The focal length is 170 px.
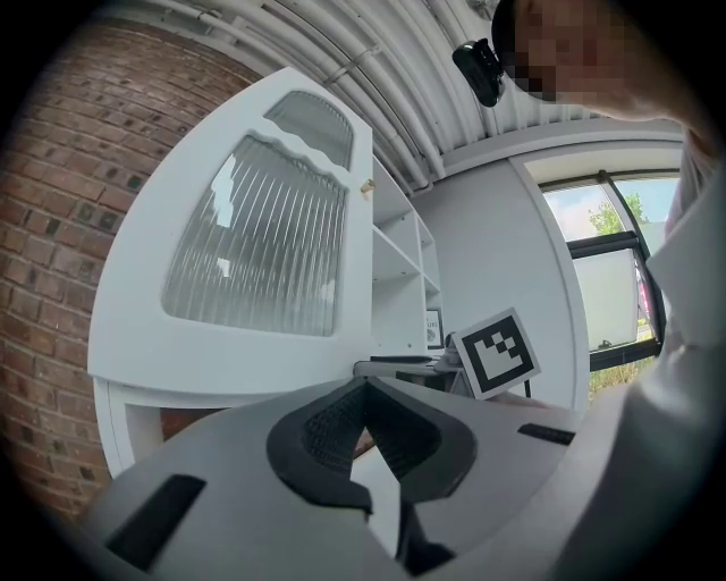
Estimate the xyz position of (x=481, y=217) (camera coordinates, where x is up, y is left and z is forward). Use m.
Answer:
(0.532, -0.860, 1.043)

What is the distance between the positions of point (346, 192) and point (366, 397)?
29.8 cm

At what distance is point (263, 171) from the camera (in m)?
0.18

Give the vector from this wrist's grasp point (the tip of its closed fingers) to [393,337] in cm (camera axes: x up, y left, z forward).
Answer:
(-12.7, -10.7, 52.6)

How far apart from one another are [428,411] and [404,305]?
23.17 inches

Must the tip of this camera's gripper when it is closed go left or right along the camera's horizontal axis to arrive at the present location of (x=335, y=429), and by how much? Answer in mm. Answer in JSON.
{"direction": "left", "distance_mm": 22}

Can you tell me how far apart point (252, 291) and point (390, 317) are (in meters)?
0.56

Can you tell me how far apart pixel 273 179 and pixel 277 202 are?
1.41 inches

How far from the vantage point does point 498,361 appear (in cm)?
11.6

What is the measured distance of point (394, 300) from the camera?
66.5 cm

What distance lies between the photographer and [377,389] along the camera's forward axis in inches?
3.55

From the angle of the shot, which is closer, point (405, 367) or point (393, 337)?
point (405, 367)

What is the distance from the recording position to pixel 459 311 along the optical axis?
100.3 cm

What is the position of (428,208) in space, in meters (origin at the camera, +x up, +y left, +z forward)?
(0.703, -0.556, 1.326)

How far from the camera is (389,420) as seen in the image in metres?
0.08

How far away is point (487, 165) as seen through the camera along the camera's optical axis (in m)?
1.07

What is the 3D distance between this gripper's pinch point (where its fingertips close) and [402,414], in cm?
4.2

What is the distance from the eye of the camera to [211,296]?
0.426 feet

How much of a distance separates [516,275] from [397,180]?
1090mm

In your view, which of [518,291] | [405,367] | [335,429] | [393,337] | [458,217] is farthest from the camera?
[458,217]

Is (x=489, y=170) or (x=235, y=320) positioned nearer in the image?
(x=235, y=320)

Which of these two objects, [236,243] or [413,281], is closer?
[236,243]

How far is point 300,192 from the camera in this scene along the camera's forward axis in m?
0.22

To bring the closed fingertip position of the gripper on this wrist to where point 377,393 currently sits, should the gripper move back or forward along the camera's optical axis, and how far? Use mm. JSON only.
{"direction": "back", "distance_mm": 20}

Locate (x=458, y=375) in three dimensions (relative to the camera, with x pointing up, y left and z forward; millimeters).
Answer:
(-75, -85, 132)

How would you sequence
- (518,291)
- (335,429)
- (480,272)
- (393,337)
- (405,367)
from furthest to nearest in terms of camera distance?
1. (480,272)
2. (518,291)
3. (393,337)
4. (405,367)
5. (335,429)

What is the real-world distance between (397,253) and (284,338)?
1.344 feet
